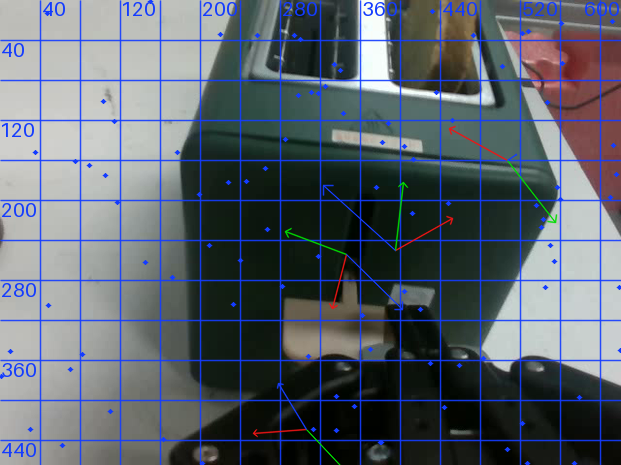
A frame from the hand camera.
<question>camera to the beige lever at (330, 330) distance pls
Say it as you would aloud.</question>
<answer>eight inches</answer>
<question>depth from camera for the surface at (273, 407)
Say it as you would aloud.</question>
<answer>five inches</answer>
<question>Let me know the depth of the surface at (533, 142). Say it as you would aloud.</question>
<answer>eight inches</answer>
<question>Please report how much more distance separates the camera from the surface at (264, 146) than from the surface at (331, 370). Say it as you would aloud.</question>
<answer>two inches</answer>
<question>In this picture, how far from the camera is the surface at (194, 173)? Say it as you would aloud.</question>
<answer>eight inches</answer>
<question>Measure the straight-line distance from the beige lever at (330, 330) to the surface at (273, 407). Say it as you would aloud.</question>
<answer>three inches</answer>
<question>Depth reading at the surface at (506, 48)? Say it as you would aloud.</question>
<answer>ten inches</answer>
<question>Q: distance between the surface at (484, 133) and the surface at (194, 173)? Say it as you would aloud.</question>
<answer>four inches</answer>
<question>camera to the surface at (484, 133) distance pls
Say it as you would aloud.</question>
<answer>eight inches</answer>
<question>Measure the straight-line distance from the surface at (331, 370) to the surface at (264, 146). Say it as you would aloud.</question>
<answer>three inches</answer>
